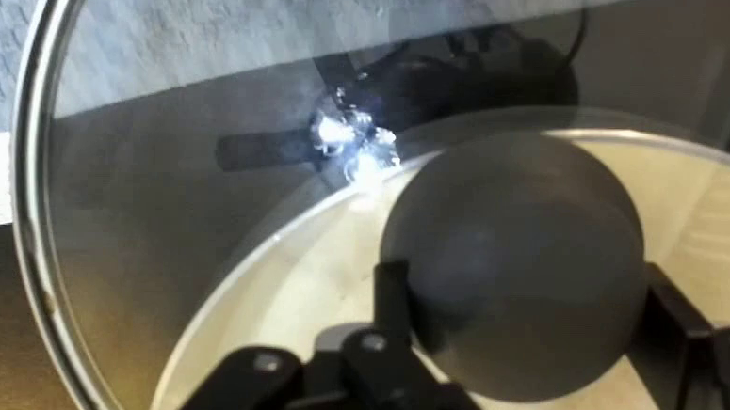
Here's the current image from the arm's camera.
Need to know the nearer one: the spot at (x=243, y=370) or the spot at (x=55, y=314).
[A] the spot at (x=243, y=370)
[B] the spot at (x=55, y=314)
[A]
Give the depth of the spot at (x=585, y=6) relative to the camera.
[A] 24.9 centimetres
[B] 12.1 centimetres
[A]
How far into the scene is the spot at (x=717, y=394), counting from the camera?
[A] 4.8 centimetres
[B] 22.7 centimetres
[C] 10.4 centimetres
[C]
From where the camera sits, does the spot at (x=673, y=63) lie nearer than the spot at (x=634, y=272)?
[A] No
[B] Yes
[A]
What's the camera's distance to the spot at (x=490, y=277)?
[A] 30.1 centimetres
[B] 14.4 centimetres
[B]
